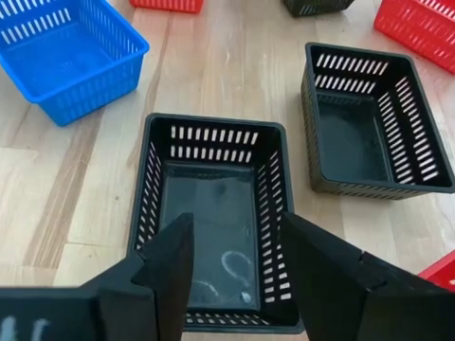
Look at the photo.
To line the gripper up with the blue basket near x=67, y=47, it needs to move 16 cm to the left.
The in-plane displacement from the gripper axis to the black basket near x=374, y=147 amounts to 16 cm to the right and 3 cm down.
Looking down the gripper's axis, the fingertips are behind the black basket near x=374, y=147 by 21 cm.
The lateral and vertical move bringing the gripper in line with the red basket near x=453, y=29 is 27 cm to the right and 9 cm up.
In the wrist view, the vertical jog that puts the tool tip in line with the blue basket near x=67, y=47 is 7 cm up.
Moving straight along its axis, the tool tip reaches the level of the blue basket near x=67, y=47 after 27 cm.
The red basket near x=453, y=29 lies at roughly 35 cm from the camera.
